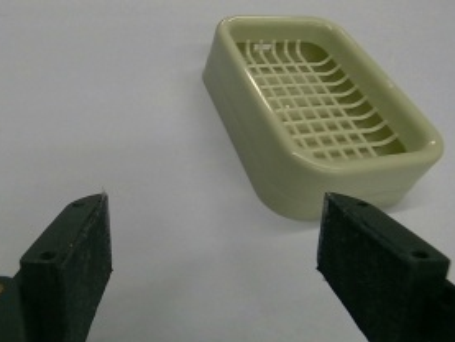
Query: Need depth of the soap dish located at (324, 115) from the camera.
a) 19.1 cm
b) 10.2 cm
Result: a) 19.1 cm
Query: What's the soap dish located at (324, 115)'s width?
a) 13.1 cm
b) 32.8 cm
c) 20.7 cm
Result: a) 13.1 cm
